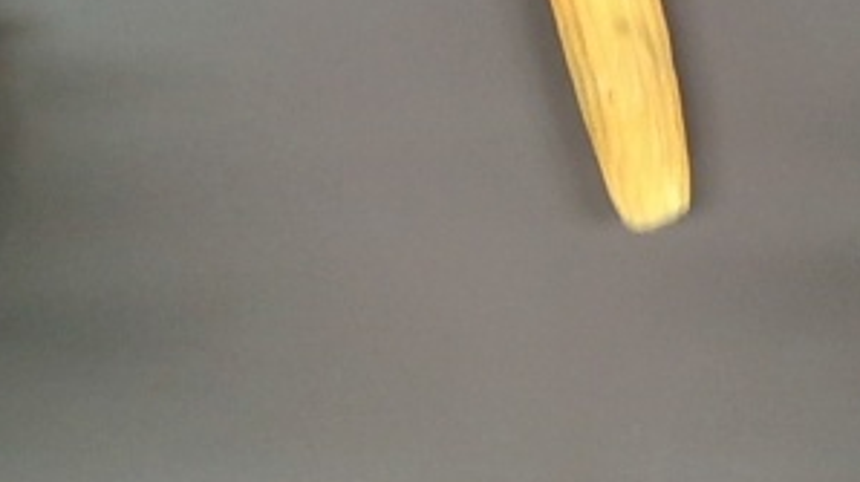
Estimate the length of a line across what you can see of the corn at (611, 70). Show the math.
True span ≈ 4.8 cm
Opposite edges: (573, 79), (672, 56)
Apparent span = √((672 - 573)² + (79 - 56)²) = 102 px
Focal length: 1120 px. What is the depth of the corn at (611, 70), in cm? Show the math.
Depth = focal length · true span / apparent span = 1120 · 4.8 / 102 = 52.7 cm
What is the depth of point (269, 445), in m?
0.628
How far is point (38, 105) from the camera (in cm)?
58.8
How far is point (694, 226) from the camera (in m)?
0.589
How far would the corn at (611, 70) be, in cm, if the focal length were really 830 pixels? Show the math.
Depth = focal length · true span / apparent span = 830 · 4.8 / 102 = 39.1 cm
